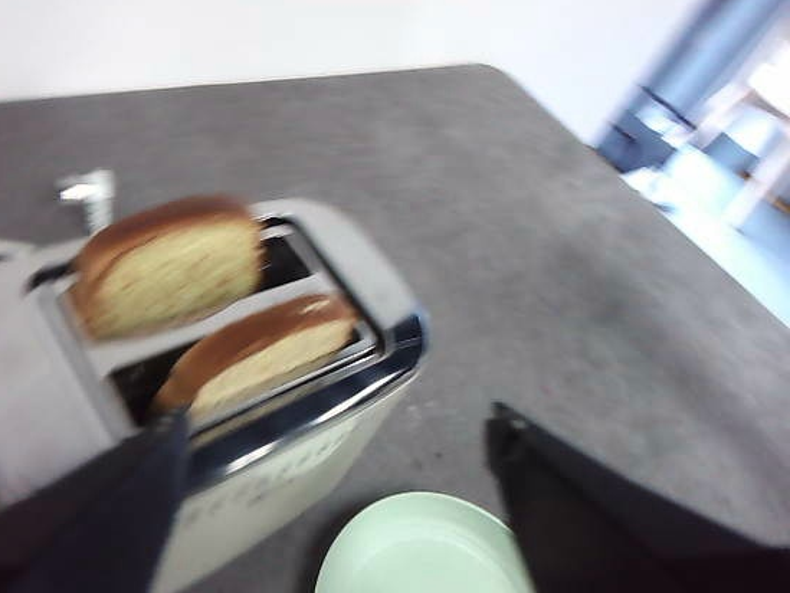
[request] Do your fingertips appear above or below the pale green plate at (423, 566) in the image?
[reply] above
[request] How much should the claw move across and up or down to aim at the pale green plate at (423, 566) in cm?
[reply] right 6.2, then down 28.7
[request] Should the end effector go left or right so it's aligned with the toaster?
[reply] left
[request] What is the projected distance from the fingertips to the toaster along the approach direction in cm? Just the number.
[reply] 14.6
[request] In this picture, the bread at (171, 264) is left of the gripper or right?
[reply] left
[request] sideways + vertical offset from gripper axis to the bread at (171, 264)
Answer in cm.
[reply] left 8.6, then down 3.0
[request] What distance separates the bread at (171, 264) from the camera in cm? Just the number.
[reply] 33.3
